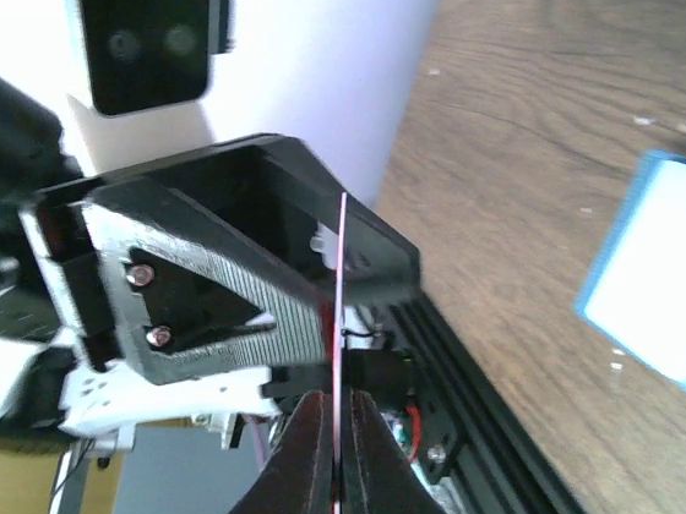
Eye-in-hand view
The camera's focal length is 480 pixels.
- How far off is pixel <548, 48> from whoever took this picture? I need it in cm. Reply in plain English.
- The photo places pixel <548, 48> at a depth of 36.8 centimeters.
- How far off is pixel <152, 432> from whoever took this picture? I need it in cm. Reply in plain English.
- The photo places pixel <152, 432> at a depth of 378.8 centimeters.
- How far off is pixel <245, 223> from whoever took this picture? I need it in cm. Reply in plain English.
- The photo places pixel <245, 223> at a depth of 18.3 centimeters.
- How far off is pixel <174, 512> from whoever took this picture? I need it in cm. Reply in plain English.
- The photo places pixel <174, 512> at a depth of 338.9 centimeters.
- How far off is pixel <142, 502> from whoever took this picture? I need it in cm. Reply in plain English.
- The photo places pixel <142, 502> at a depth of 342.6 centimeters.
- How far off is pixel <637, 335> from whoever took this picture? I need it in cm. Reply in plain English.
- The photo places pixel <637, 335> at a depth of 25.5 centimeters.
